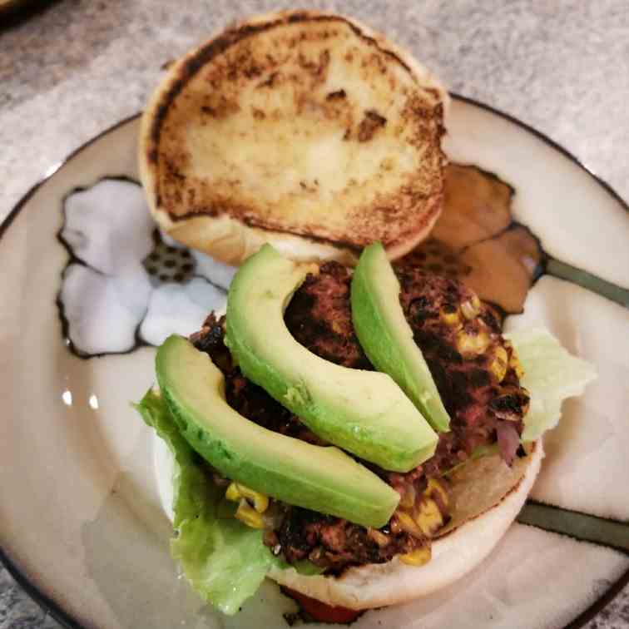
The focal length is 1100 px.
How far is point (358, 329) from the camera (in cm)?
32.6
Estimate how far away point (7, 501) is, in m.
0.341
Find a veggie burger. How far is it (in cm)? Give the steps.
Location: (319, 340)
Edge pixels: (269, 16), (382, 602)
Size in pixels = √((382 - 269)² + (602 - 16)²) = 597 px
True size ≈ 17.8 cm
Depth = focal length · true size / size in pixels = 1100 · 17.8 / 597 = 32.8 cm
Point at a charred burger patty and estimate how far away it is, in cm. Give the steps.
Location: (455, 377)
Edge pixels: (293, 562), (460, 284)
Size in pixels = √((460 - 293)² + (562 - 284)²) = 324 px
True size ≈ 9.4 cm
Depth = focal length · true size / size in pixels = 1100 · 9.4 / 324 = 31.9 cm
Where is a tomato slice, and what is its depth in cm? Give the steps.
Location: (324, 609)
Edge pixels: (284, 589), (354, 620)
Size in pixels = √((354 - 284)² + (620 - 589)²) = 77 px
True size ≈ 2.3 cm
Depth = focal length · true size / size in pixels = 1100 · 2.3 / 77 = 32.9 cm
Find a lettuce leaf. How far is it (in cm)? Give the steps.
Location: (244, 549)
Edge pixels: (170, 542), (586, 363)
Size in pixels = √((586 - 170)² + (542 - 363)²) = 453 px
True size ≈ 13.1 cm
Depth = focal length · true size / size in pixels = 1100 · 13.1 / 453 = 31.8 cm
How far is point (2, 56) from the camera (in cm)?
52.7
